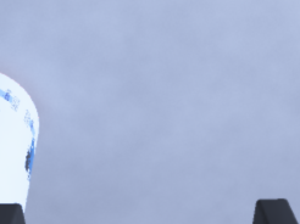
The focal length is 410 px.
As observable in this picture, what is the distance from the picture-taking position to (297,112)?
0.260m

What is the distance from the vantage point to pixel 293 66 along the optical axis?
245mm

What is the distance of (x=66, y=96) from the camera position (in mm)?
232

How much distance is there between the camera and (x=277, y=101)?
255mm

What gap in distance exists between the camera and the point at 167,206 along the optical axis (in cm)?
27.7

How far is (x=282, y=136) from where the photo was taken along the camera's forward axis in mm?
267

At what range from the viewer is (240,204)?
0.287 meters

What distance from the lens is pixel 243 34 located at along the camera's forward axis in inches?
9.12

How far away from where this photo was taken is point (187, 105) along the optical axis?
0.246 meters
